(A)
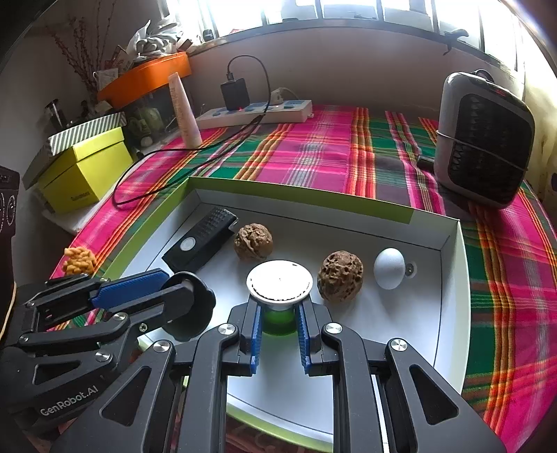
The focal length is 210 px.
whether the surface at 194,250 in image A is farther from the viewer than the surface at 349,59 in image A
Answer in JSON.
{"estimate": false}

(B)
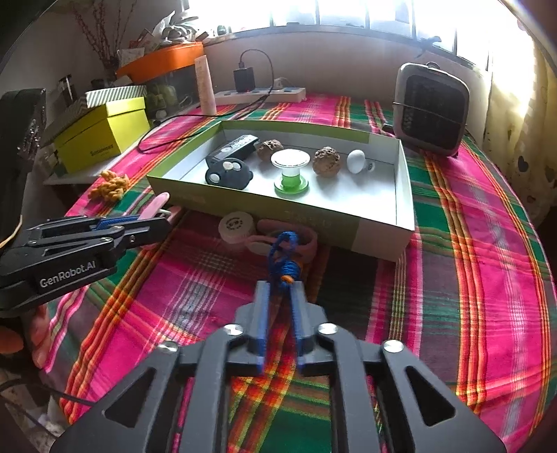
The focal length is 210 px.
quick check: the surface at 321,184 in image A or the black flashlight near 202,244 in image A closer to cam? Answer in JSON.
{"estimate": "black flashlight near 202,244 in image A"}

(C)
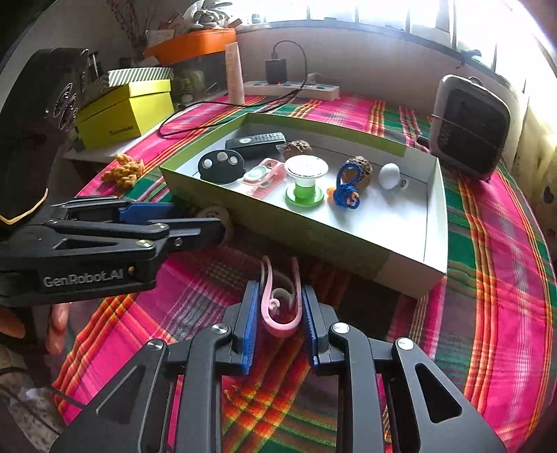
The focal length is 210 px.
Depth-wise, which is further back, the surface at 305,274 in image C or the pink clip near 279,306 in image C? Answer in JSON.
{"estimate": "surface at 305,274 in image C"}

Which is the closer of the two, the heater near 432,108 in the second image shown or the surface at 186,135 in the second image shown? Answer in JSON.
{"estimate": "heater near 432,108 in the second image shown"}

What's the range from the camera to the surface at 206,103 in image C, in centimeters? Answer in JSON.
{"estimate_cm": 43.6}

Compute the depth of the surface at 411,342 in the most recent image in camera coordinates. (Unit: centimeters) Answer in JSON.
{"estimate_cm": 6.2}

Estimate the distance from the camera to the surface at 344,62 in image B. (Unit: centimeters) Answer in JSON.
{"estimate_cm": 43.0}

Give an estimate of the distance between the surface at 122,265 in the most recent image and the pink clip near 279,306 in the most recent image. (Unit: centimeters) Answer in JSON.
{"estimate_cm": 7.8}

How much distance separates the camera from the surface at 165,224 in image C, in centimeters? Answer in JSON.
{"estimate_cm": 10.0}

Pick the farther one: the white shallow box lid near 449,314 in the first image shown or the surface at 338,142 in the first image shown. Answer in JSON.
{"estimate": "surface at 338,142 in the first image shown"}

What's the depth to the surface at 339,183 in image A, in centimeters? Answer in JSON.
{"estimate_cm": 20.6}

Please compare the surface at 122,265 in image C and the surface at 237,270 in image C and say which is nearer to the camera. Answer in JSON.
{"estimate": "surface at 122,265 in image C"}

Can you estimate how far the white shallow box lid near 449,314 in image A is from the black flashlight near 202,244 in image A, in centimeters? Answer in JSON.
{"estimate_cm": 17.5}

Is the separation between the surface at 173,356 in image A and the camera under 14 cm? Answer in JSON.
{"estimate": true}

